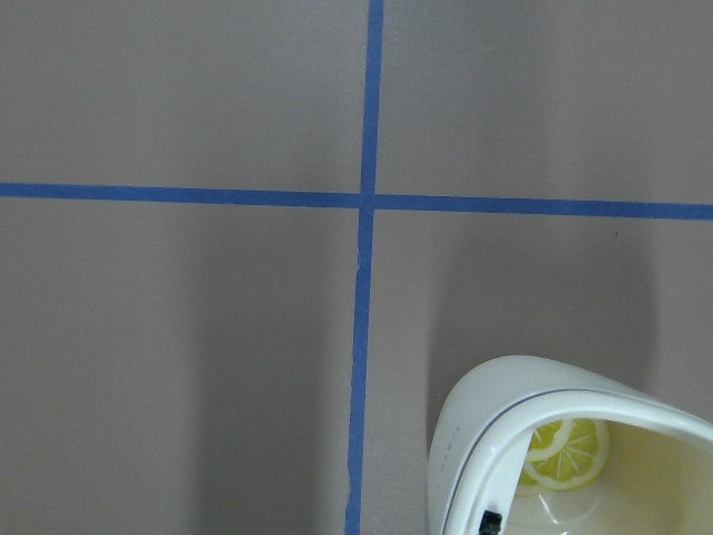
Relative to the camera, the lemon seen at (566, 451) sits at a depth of 326 mm.
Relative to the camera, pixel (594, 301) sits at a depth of 339 mm.
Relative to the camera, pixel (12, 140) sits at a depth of 364 mm.
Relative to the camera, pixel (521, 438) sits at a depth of 208 mm.
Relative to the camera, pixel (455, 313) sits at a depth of 345 mm.
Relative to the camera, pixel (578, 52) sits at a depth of 338 mm.
